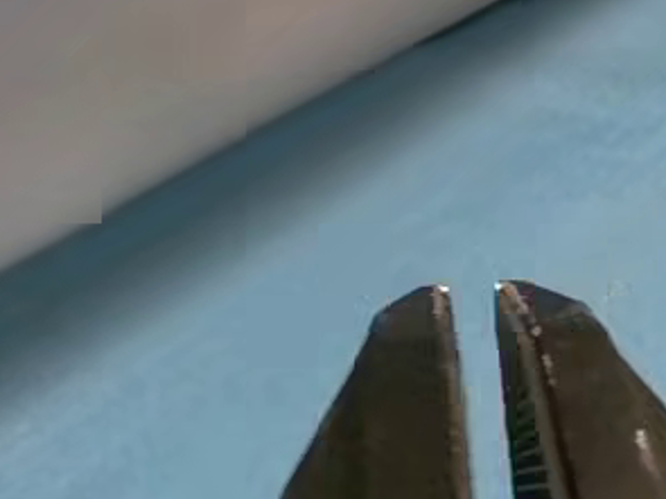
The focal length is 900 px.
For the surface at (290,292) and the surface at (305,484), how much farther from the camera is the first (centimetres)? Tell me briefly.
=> Close to 29.4 cm.
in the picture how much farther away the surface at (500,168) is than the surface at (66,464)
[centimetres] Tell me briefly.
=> Around 7.0 cm, I think.
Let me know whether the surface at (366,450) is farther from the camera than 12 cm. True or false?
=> False
